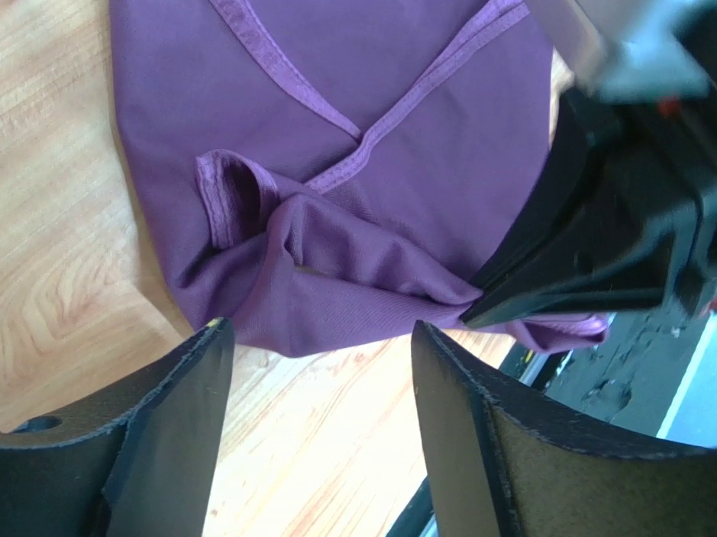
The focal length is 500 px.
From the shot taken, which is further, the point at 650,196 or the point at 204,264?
the point at 204,264

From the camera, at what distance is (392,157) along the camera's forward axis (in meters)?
0.239

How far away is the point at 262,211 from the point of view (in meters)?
0.191

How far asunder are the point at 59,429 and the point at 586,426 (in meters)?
0.077

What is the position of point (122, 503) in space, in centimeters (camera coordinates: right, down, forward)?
(-3.3, 3.3, 6.6)

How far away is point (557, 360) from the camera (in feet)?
1.026

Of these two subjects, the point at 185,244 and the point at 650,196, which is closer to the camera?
the point at 650,196

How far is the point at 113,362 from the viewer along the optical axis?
0.549 ft

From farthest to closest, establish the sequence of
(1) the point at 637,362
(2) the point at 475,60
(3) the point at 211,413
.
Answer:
1. (1) the point at 637,362
2. (2) the point at 475,60
3. (3) the point at 211,413

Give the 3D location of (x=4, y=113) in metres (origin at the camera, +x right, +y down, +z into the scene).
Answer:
(-0.113, -0.050, 0.149)

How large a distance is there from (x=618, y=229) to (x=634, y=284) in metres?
0.055

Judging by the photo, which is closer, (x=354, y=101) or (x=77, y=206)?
(x=77, y=206)

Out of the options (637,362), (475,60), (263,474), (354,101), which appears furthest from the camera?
(637,362)

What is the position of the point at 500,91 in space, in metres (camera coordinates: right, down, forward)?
(0.079, -0.100, 0.284)

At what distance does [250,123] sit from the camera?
0.649ft

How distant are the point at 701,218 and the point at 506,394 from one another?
3.03 inches

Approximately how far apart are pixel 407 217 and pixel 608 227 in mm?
106

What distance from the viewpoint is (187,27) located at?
0.602 ft

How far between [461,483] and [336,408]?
128 mm

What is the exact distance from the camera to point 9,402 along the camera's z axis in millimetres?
149

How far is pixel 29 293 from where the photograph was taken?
0.153 meters

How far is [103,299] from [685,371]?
0.410 m

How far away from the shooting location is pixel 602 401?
0.330m
